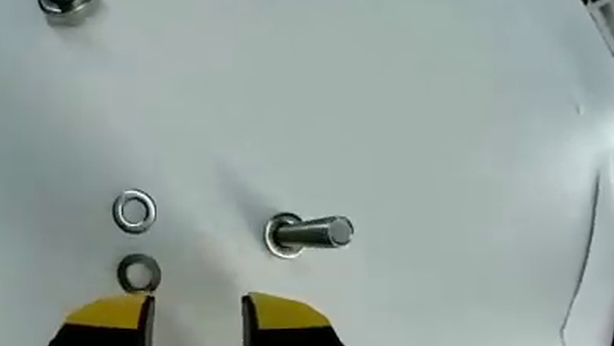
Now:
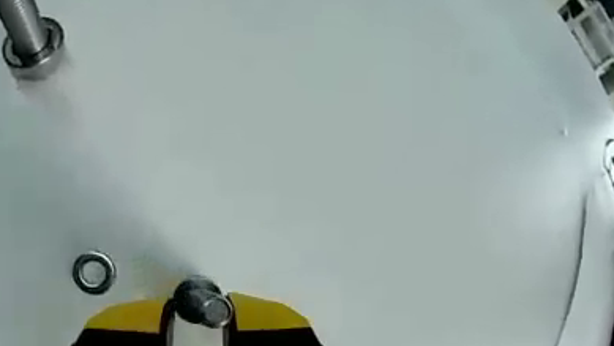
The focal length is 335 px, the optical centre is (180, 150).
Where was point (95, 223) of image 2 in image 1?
[135, 163]
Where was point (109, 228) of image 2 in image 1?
[149, 168]
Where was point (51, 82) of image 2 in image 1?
[88, 29]
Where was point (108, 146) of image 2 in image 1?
[147, 88]
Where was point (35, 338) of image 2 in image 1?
[72, 282]
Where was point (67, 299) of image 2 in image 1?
[105, 240]
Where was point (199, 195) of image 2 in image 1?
[237, 136]
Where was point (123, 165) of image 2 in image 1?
[163, 106]
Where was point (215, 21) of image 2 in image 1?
out of view
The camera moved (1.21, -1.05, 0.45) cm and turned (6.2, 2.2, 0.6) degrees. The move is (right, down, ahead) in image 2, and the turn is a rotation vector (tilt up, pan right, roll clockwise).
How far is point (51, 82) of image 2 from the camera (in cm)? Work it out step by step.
Match in image 1: (88, 29)
Lens distortion: too large to triangulate
Estimated depth ≈ 17.1 cm
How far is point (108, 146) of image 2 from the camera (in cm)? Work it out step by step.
Match in image 1: (147, 88)
Lens distortion: small
Corrected for the turn = (147, 88) rotated by (-6.2, -2.2, -0.6) degrees = (134, 125)
Disparity in x = 134 − 108 = 26 px
Pixels from centre = 134 − 180 = -46 px
Depth = (focal length × move right − pixels from centre × move ahead) / disparity = (335 × 1.21 − (-46) × 0.45) / 26 = (405.35 − (-20.7)) / 26 = 426.05 / 26 = 16.4 cm
